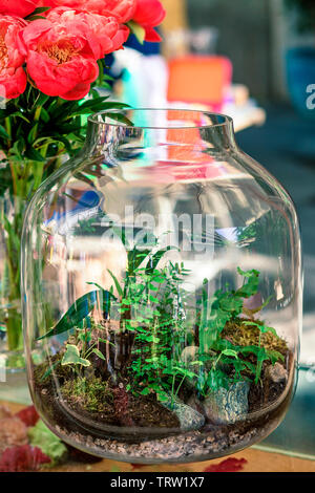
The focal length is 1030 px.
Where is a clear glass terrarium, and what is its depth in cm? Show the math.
Pixel: (161, 293)
Edge pixels: (161, 110), (164, 459)
Size in pixels = sqrt((164 - 161)^2 + (459 - 110)^2) = 349 px
Physical size: about 35.4 cm
Distance from the camera = focal length * physical size / size in pixels = 1030 * 35.4 / 349 = 104.5 cm
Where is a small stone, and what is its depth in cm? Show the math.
Pixel: (227, 404)
Edge pixels: (207, 416), (249, 388)
Size in pixels = sqrt((249 - 207)^2 + (416 - 388)^2) = 50 px
Physical size: about 5.1 cm
Distance from the camera = focal length * physical size / size in pixels = 1030 * 5.1 / 50 = 105.1 cm
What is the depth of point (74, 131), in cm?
120.3
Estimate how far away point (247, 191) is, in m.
1.07
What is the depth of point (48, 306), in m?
1.12
